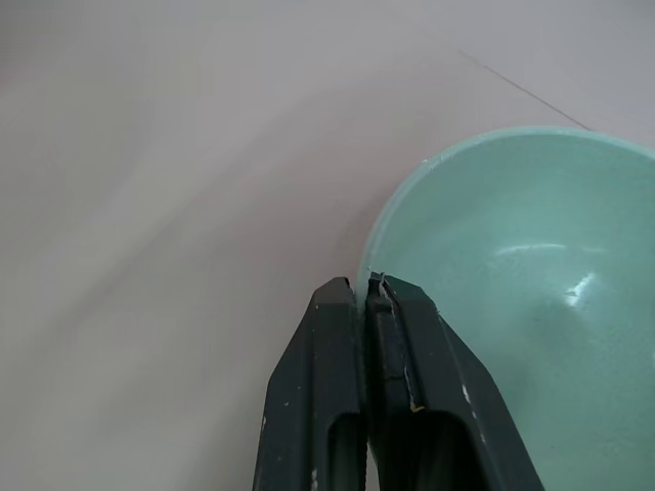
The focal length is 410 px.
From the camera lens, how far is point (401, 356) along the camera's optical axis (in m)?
0.07

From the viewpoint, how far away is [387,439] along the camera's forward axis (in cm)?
6.2

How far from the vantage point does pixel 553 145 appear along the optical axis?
113 mm

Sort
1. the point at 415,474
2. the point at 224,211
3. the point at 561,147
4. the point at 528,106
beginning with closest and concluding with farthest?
the point at 415,474 < the point at 561,147 < the point at 224,211 < the point at 528,106

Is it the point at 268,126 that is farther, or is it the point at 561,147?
the point at 268,126

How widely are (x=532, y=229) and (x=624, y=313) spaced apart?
4.0 centimetres

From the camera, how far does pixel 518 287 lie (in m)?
0.13

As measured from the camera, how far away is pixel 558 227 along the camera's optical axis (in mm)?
131

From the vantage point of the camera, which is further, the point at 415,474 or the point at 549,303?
the point at 549,303

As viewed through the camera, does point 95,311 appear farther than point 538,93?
No

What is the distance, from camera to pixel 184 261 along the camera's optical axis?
5.79 inches

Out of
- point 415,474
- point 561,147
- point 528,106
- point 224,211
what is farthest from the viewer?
point 528,106

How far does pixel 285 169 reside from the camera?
6.83 inches

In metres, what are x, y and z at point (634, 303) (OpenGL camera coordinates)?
(0.101, -0.018, -0.129)

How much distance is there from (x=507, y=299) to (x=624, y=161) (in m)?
0.05

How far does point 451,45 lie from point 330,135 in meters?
0.11

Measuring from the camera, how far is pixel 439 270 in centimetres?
12.7

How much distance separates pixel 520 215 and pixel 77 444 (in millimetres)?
152

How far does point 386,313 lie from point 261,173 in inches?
4.37

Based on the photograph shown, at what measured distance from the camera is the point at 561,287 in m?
0.13

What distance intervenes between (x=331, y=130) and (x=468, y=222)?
3.44 inches

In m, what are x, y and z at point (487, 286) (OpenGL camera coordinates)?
(0.054, -0.013, -0.131)

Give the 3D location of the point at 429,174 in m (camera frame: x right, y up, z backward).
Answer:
(0.028, 0.019, -0.106)
